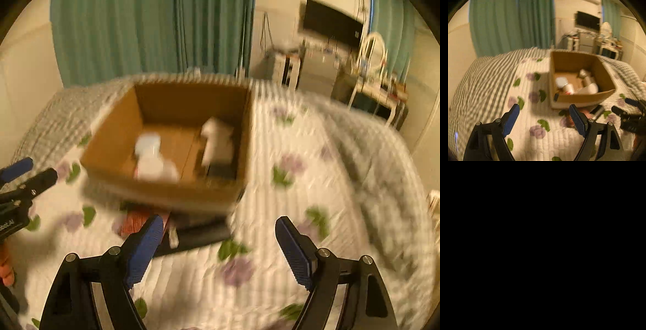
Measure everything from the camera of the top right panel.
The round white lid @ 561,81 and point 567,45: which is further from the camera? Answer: point 567,45
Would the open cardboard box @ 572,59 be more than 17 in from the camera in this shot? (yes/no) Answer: no
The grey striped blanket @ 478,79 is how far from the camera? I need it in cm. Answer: 23.5 cm
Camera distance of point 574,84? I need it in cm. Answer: 30.2 cm
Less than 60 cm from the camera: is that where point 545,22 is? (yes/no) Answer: no
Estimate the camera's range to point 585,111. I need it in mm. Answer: 208 mm
